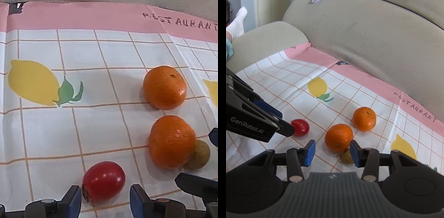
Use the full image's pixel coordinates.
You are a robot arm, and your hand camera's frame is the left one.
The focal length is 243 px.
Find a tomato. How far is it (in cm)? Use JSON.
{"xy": [103, 181], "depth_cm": 18.1}
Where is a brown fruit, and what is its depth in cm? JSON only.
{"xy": [199, 155], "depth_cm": 21.8}
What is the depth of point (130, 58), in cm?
28.4
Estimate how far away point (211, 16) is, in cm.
44.6
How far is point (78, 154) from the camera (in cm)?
20.8
